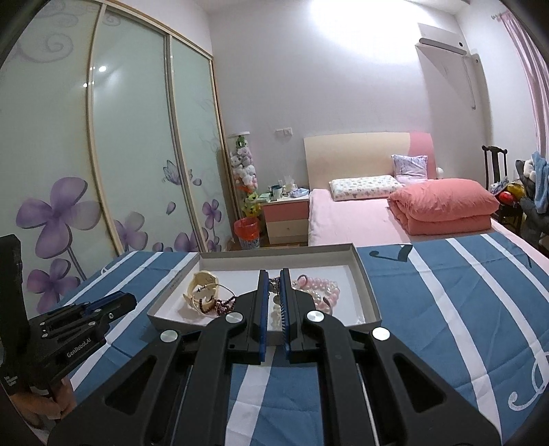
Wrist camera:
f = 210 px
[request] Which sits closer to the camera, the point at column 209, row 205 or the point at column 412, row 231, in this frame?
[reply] the point at column 412, row 231
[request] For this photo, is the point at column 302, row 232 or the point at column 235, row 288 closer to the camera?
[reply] the point at column 235, row 288
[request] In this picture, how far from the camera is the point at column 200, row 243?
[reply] about 1.71 meters
